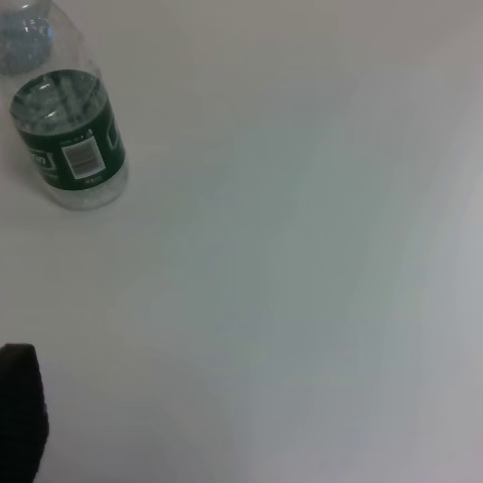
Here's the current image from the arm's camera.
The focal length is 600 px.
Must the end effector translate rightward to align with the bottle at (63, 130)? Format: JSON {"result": false}
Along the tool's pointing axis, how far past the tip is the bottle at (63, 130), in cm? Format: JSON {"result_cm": 24.3}
